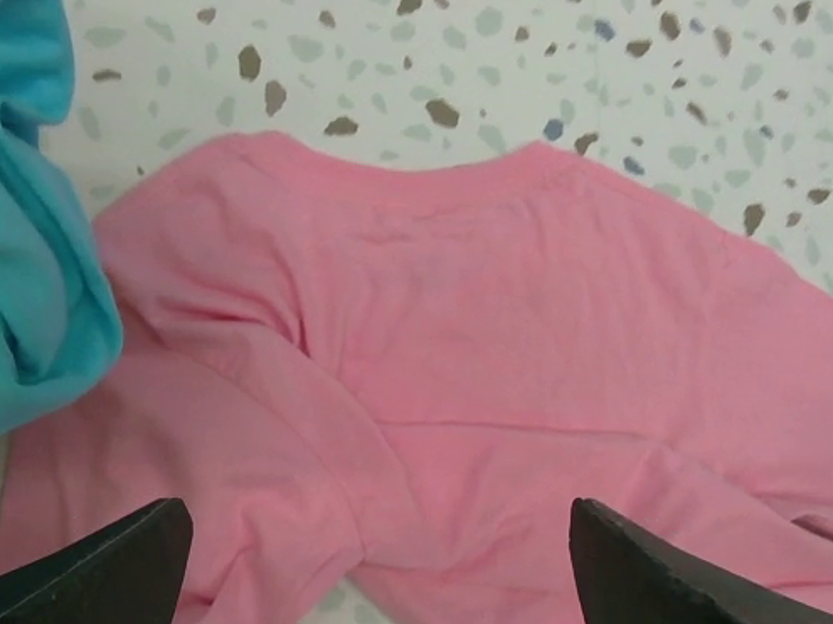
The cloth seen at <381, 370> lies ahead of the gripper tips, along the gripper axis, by 6.9 in.
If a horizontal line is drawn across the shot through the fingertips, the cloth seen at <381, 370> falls above it.
